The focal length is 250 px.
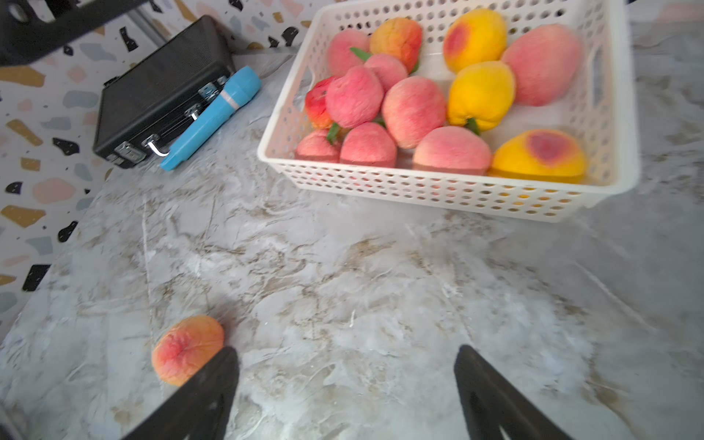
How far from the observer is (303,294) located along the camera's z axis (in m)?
0.302

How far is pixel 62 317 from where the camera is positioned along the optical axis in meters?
0.419

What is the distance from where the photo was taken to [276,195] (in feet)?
1.214

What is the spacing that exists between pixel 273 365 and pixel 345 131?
0.276 metres

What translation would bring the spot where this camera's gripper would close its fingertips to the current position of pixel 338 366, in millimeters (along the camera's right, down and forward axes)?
(-9, 95, 166)

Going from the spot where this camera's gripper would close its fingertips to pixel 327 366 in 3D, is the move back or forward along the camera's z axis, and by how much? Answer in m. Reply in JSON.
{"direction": "forward", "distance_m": 0.170}

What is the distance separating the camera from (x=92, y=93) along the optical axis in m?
0.548

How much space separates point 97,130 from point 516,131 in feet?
2.330

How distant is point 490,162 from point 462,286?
0.388 ft

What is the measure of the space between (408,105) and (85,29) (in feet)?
0.813

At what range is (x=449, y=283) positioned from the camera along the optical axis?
0.257 meters

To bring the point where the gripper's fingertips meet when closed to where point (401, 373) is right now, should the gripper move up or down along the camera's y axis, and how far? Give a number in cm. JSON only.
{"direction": "down", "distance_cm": 9.1}

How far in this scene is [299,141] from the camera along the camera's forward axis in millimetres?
348

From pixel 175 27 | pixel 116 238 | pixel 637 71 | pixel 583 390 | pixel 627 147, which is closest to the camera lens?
pixel 627 147

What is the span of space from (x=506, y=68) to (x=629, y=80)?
0.299ft

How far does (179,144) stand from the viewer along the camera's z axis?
0.444 metres

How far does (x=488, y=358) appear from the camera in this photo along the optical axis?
0.739 feet

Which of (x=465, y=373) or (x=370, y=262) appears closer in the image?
(x=465, y=373)

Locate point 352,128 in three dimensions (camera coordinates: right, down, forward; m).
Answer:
(0.006, -0.099, 0.291)

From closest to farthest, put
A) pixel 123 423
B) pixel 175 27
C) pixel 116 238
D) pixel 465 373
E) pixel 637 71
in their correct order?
pixel 465 373
pixel 637 71
pixel 123 423
pixel 116 238
pixel 175 27

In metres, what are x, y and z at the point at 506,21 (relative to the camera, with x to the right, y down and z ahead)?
(0.202, -0.231, 0.310)

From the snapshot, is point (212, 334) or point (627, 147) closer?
point (627, 147)

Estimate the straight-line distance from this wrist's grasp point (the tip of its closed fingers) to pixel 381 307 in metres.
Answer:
0.182

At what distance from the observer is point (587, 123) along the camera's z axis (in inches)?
8.88

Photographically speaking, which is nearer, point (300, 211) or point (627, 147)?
point (627, 147)

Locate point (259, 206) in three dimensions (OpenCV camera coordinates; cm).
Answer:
(-13.1, -1.7, 37.2)

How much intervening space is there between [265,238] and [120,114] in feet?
1.336
